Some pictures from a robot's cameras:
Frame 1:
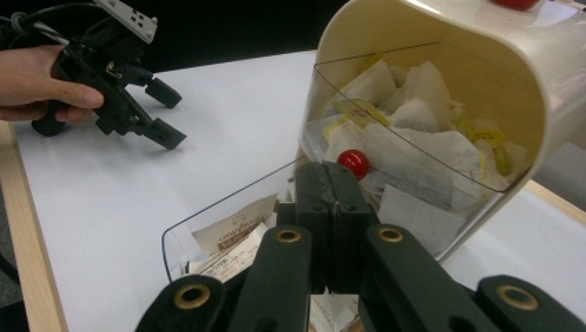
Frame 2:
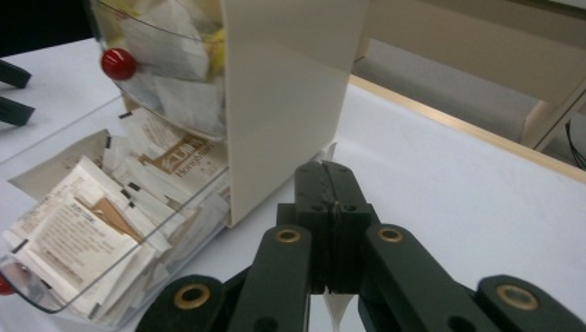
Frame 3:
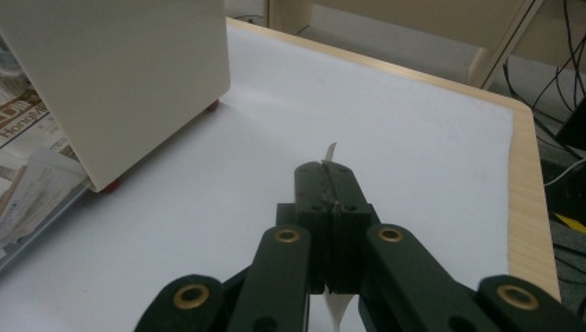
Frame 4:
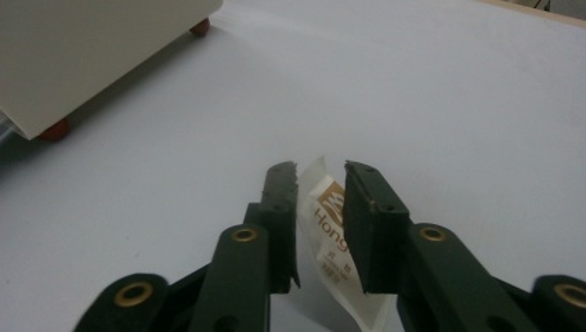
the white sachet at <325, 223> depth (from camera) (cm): 11
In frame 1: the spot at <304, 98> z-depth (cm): 47
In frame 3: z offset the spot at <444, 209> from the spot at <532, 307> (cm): 19
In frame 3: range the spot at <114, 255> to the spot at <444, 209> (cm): 24
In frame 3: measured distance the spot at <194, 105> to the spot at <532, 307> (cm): 25
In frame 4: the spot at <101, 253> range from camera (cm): 13
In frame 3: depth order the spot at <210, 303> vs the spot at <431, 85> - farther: spot at <431, 85>
